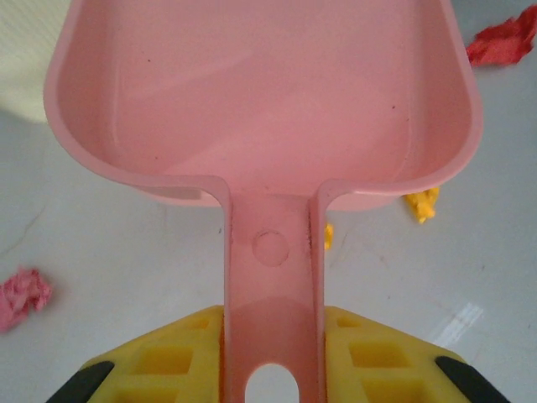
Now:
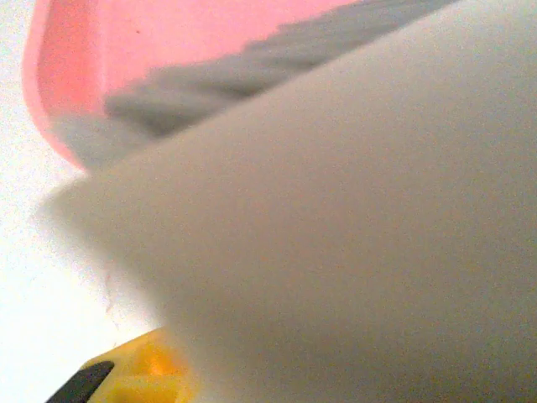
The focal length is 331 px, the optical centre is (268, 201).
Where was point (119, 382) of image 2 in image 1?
on the gripper
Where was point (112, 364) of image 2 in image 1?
on the gripper
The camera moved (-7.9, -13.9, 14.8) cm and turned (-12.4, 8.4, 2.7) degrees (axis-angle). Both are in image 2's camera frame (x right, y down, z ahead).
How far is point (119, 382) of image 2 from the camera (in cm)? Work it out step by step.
Same point in image 1: it moves with the camera, so can't triangulate
Estimated depth ~ 6.0 cm
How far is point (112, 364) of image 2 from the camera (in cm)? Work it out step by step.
Same point in image 1: it moves with the camera, so can't triangulate
Estimated depth ~ 6.5 cm
